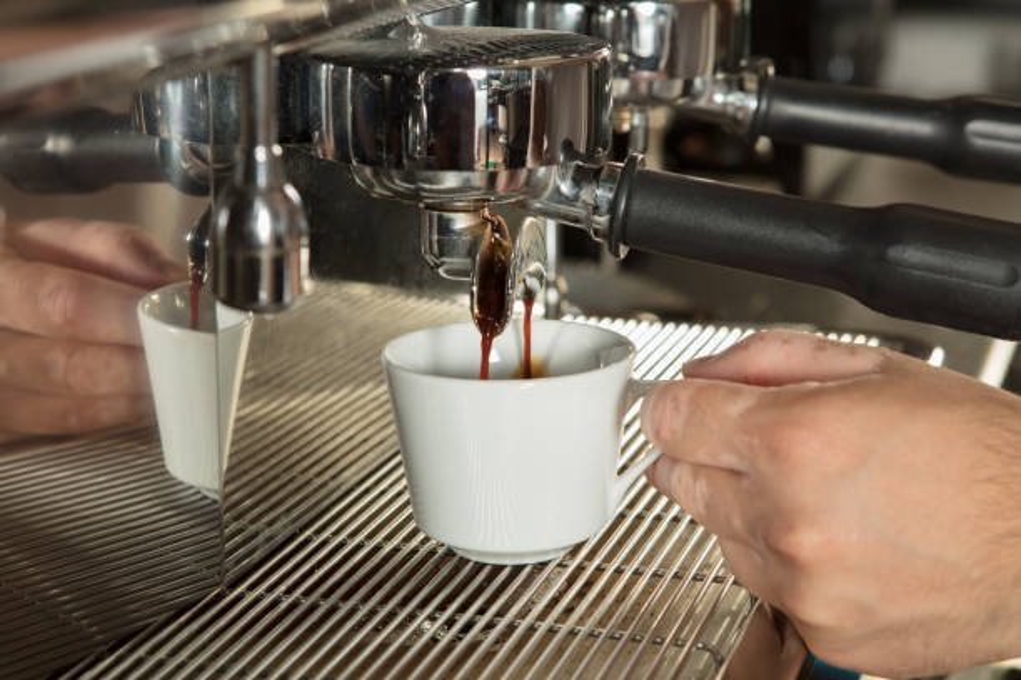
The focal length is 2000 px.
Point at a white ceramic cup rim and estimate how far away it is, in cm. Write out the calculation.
Location: (499, 382)
Edge pixels: (382, 355), (636, 352)
Span in the image = √((636 - 382)² + (355 - 352)²) = 254 px
True span ≈ 6.6 cm
Distance from the camera = focal length · true span / span in the image = 2000 · 6.6 / 254 = 52.0 cm
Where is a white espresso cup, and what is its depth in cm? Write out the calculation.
Location: (513, 437)
Edge pixels: (396, 414), (649, 464)
Span in the image = √((649 - 396)² + (464 - 414)²) = 258 px
True span ≈ 6.6 cm
Distance from the camera = focal length · true span / span in the image = 2000 · 6.6 / 258 = 51.2 cm
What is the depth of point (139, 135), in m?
0.47
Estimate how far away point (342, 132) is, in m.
0.48
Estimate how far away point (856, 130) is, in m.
0.64
